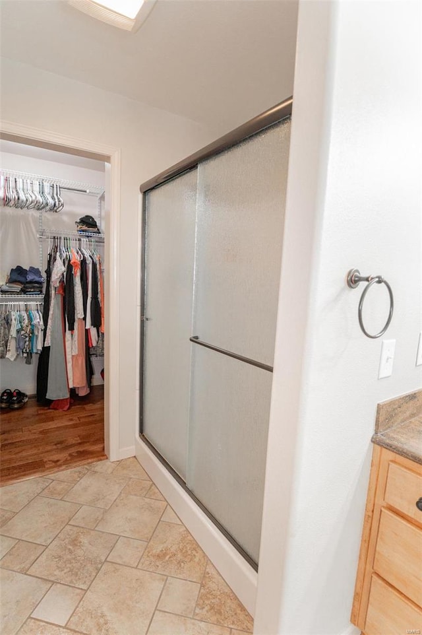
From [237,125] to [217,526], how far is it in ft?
8.51

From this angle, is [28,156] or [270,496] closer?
[270,496]

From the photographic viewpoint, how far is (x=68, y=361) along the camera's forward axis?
3244 mm

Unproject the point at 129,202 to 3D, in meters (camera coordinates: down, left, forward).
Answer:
(-0.79, 0.56, 2.24)

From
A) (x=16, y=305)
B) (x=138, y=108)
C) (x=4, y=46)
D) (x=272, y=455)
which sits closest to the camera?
(x=272, y=455)

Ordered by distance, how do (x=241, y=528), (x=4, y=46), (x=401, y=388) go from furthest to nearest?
(x=4, y=46)
(x=241, y=528)
(x=401, y=388)

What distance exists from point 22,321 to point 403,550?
328 cm

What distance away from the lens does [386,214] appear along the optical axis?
0.97m

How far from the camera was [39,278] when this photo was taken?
3.23 m

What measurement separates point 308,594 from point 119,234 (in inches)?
82.2

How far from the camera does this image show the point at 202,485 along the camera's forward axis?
169 centimetres

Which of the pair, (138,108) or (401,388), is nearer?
(401,388)

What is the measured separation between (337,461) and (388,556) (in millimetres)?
389

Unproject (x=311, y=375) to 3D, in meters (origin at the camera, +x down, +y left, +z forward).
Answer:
(0.16, -0.27, 0.88)

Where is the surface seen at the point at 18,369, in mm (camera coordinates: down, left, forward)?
(539, 2009, 3383)

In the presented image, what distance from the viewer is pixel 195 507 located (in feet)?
5.57

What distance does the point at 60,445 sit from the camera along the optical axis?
2549 mm

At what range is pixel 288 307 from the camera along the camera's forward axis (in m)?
0.91

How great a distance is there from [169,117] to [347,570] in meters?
2.69

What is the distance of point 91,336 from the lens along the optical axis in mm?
3301

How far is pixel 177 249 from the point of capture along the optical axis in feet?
6.29

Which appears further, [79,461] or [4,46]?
[79,461]

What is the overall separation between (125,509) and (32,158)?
3.33 m
